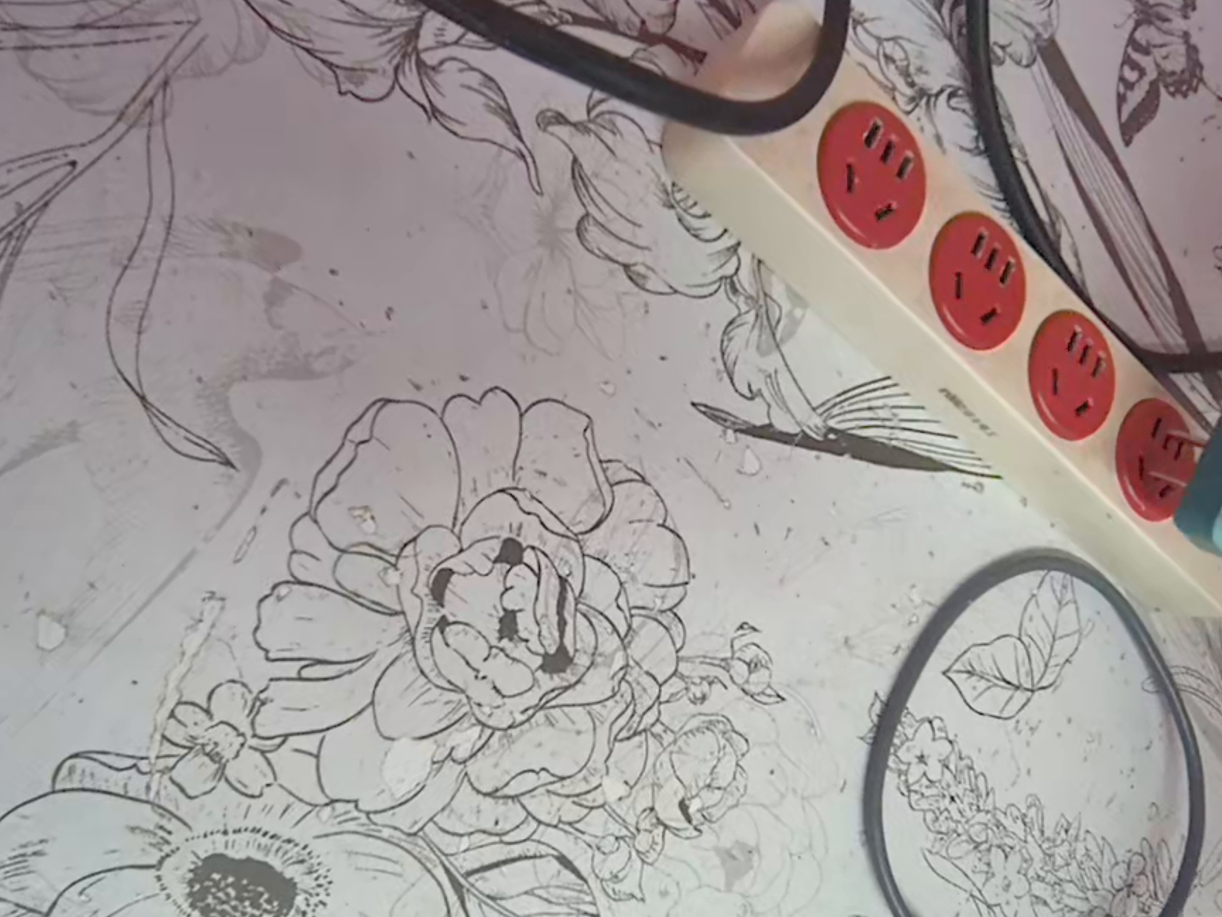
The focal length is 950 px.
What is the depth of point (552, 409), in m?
0.246
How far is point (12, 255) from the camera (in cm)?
19.4
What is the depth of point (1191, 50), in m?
0.376
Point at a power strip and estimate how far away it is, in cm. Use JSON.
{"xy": [838, 197], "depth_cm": 25.2}
